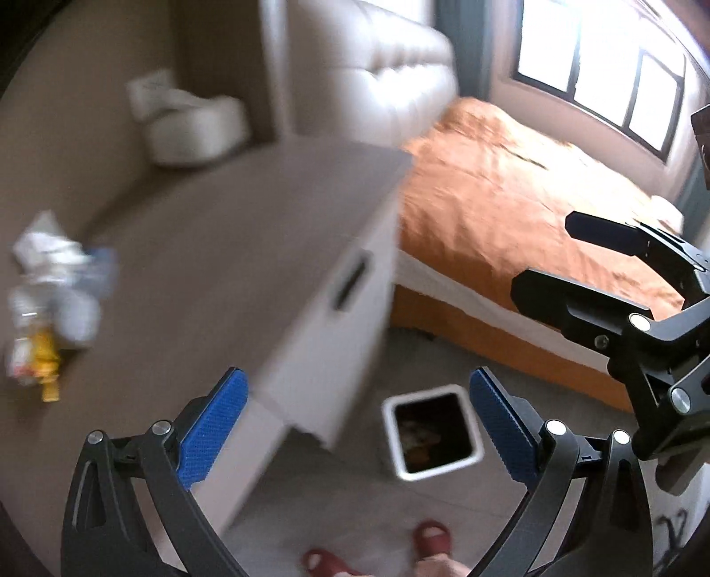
- Which one is more distant from the lens: pixel [430, 436] or pixel [174, 264]?
= pixel [430, 436]
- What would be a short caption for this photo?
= Robot gripper in a bedroom
- Give an estimate of the distance between pixel [430, 436] and pixel [174, 264]. Report lengths in cm. Number only.
= 76.8
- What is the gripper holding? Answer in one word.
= Nothing
- camera to the orange cover at [524, 213] distance pls
Report lengths in cm. Number only.
= 69.2
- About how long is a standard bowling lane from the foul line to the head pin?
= It is 60 feet, or about 18.3 metres, from the foul line to the head pin.
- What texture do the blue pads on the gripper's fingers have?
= They have a fine, bumpy grid-like texture.
